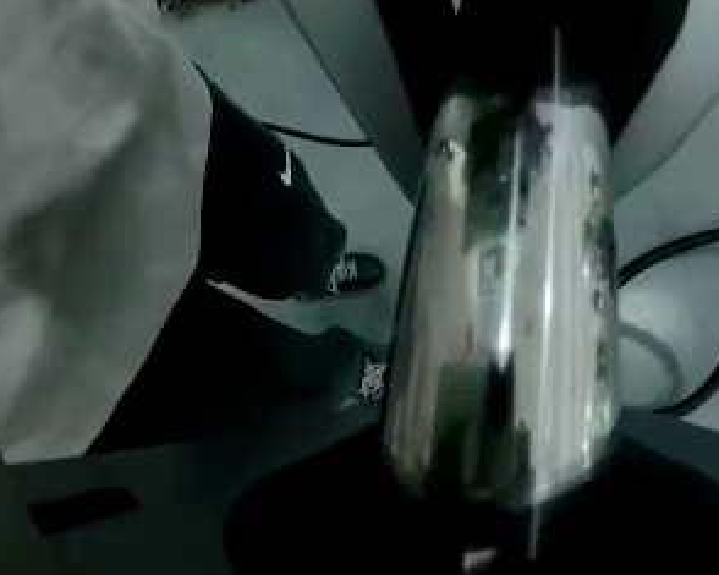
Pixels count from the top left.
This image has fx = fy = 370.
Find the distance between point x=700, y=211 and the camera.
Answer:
Point x=700, y=211 sits about 782 millimetres away.
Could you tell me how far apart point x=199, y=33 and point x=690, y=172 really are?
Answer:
Around 2270 millimetres.
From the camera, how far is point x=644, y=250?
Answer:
824 millimetres, roughly.
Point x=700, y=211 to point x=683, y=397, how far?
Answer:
roughly 574 millimetres
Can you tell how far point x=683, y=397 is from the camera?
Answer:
Depth: 709 millimetres.
